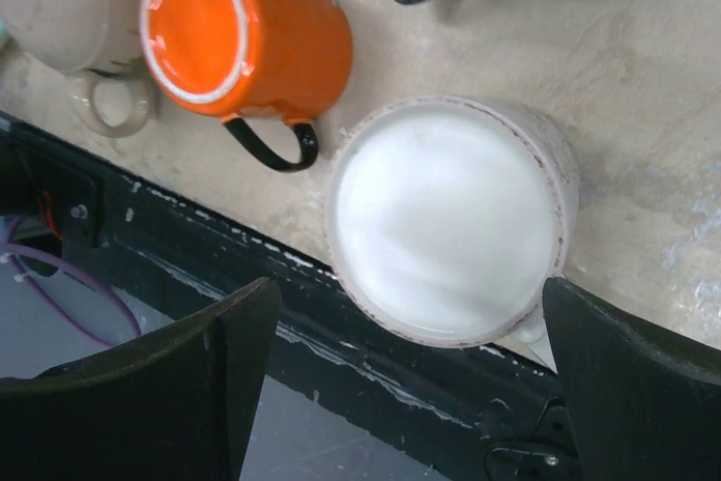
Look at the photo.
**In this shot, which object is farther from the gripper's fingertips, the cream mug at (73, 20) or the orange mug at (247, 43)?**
the cream mug

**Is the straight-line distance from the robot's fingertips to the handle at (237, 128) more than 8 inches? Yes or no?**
no

